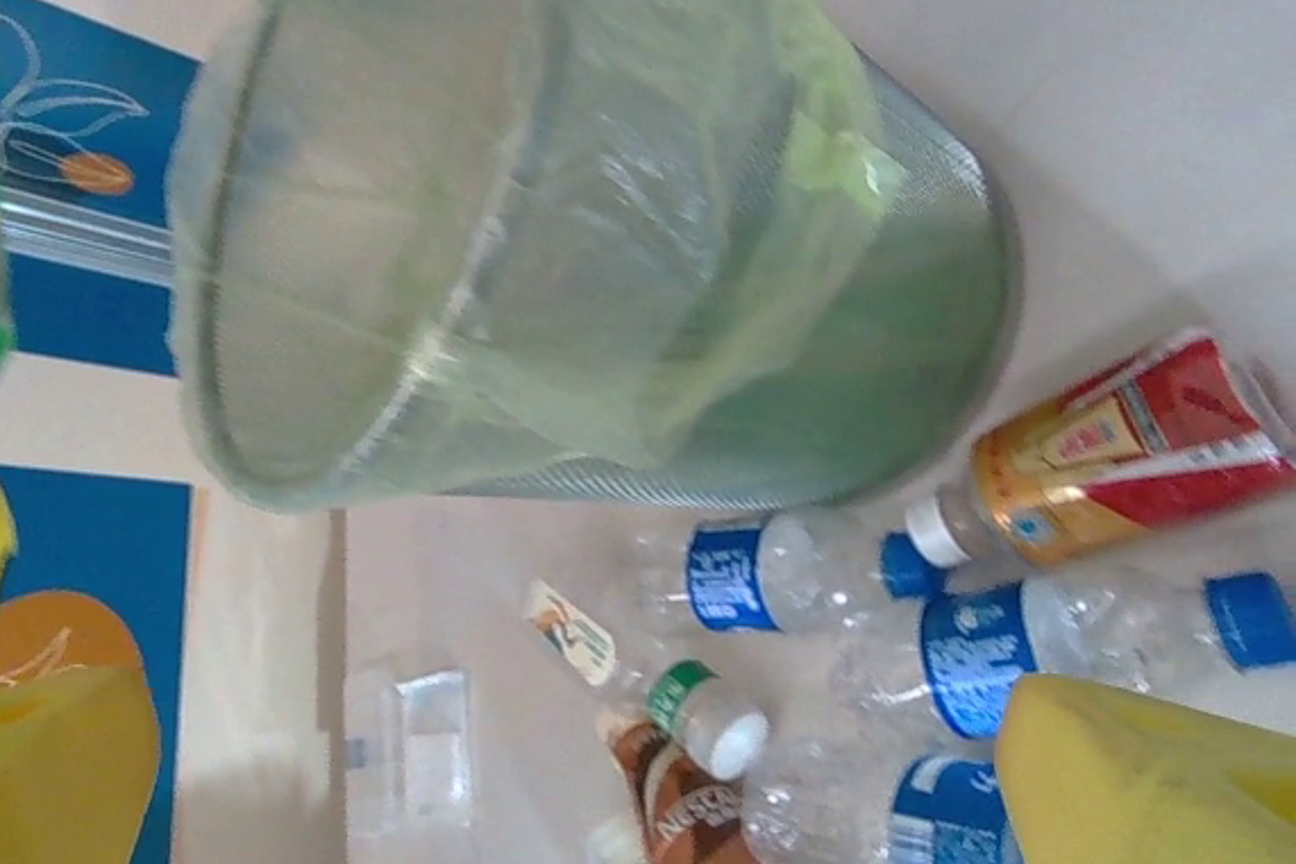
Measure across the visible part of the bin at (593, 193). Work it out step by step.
Physical size ≈ 36.0 cm
Edges: (173, 181), (983, 177)
Apparent size = √((983 - 173)² + (181 - 177)²) = 810 px
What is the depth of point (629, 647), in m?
0.469
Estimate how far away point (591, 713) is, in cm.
56.1
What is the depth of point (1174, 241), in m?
0.349
